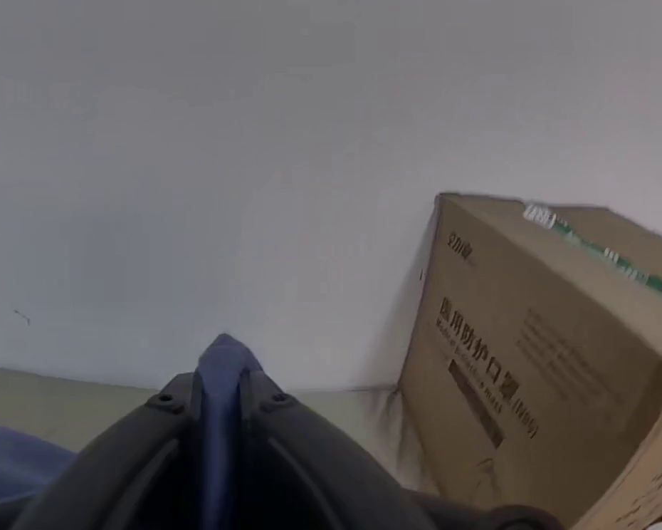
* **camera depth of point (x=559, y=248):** 60.4 centimetres
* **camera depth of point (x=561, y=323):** 50.0 centimetres
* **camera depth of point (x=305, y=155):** 73.2 centimetres
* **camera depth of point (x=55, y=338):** 77.3 centimetres
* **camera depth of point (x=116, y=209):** 68.8 centimetres
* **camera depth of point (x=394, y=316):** 93.6 centimetres
